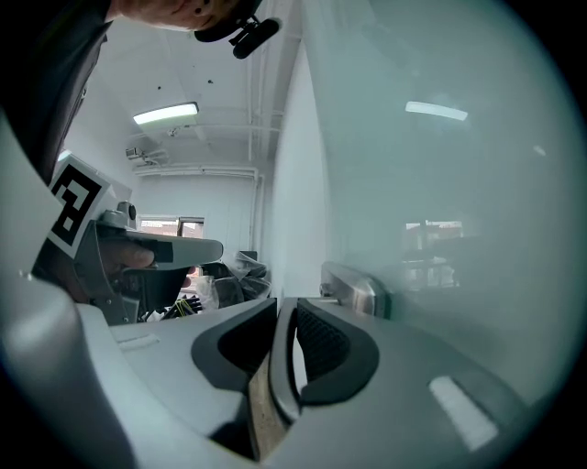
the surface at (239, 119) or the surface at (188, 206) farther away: the surface at (188, 206)
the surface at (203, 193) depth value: 10 ft
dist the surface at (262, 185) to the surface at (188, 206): 6 ft
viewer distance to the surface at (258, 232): 10 ft
